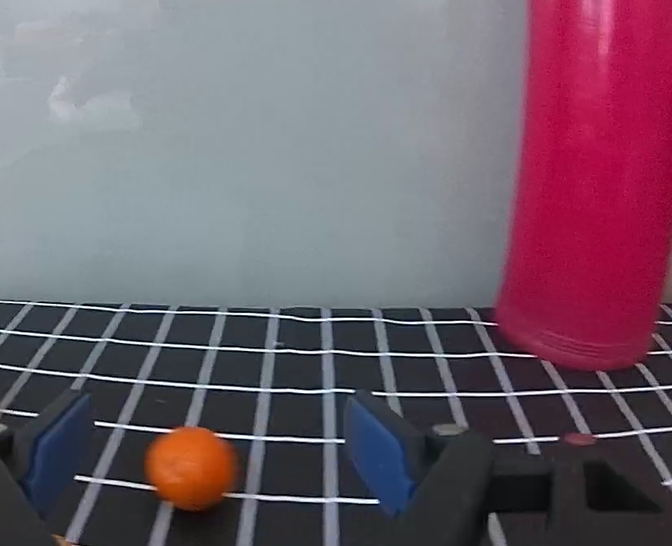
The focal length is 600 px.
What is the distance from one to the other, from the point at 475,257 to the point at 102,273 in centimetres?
31.6

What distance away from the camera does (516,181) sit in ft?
1.445

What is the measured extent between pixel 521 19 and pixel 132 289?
392 millimetres

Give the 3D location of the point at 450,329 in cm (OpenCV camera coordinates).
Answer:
(8.8, 4.2, 45.4)

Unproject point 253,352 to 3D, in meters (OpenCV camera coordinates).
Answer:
(-0.055, 0.054, 0.407)

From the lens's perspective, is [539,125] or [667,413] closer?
[667,413]

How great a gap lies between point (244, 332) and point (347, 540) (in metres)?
0.204

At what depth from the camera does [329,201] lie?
0.479 metres

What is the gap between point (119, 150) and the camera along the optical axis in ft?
1.487

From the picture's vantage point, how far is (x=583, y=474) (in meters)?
0.083

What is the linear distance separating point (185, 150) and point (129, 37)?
0.330ft

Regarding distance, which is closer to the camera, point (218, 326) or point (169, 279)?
point (218, 326)

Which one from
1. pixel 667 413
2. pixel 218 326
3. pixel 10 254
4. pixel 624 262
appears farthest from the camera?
pixel 10 254

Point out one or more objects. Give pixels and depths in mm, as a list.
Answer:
- checked tablecloth (398, 357): 413 mm
- small orange (191, 468): 253 mm
- pink thermos (609, 97): 351 mm

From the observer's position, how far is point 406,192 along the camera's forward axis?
48.0 cm

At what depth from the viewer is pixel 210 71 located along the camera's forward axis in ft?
1.430

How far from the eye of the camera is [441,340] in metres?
0.436

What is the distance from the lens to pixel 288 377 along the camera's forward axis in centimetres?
38.3
